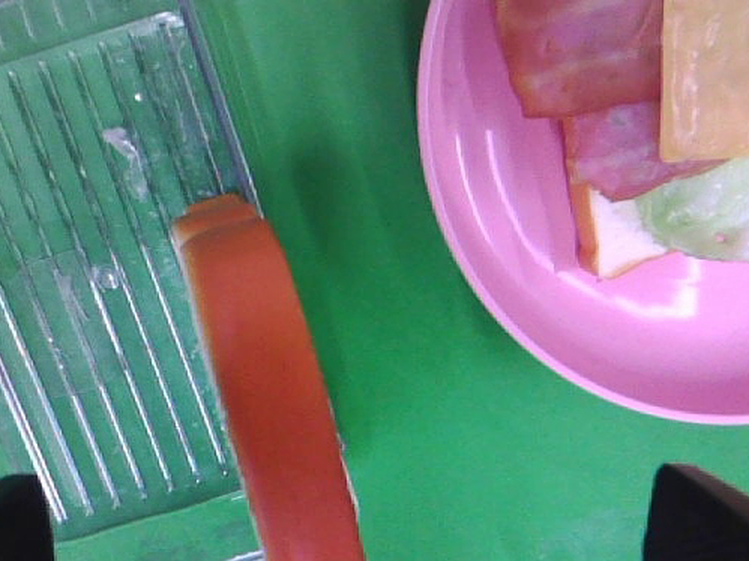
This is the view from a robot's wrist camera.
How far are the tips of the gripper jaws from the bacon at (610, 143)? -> 16.5 centimeters from the fingertips.
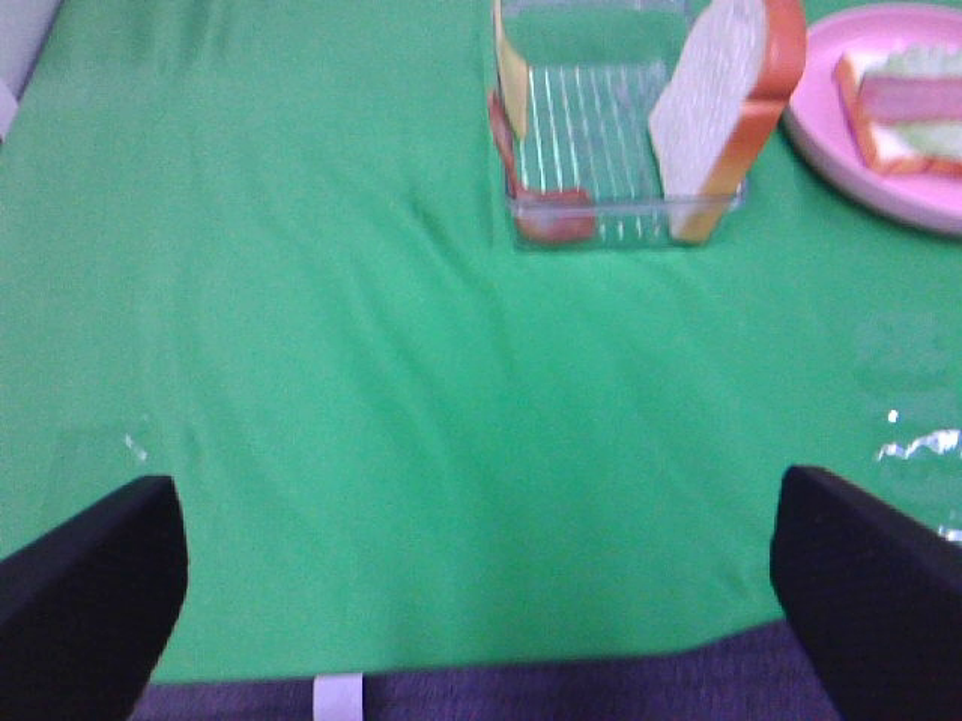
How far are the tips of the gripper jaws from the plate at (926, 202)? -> 40.9 centimeters from the fingertips.
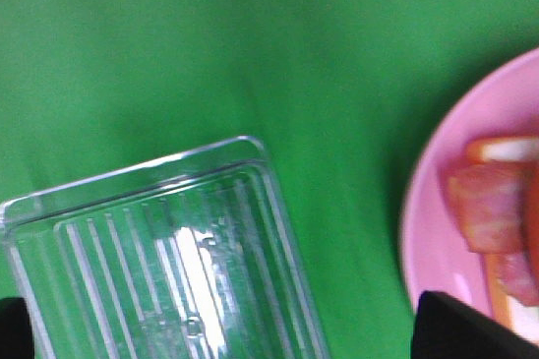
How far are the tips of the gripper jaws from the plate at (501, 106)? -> 21.8 centimeters from the fingertips.
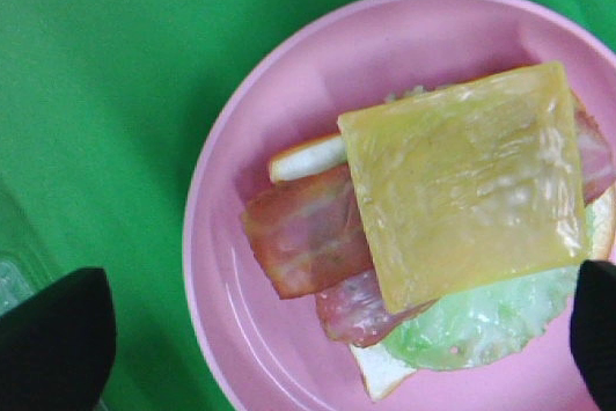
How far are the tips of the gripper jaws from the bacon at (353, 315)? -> 11.8 centimeters from the fingertips.
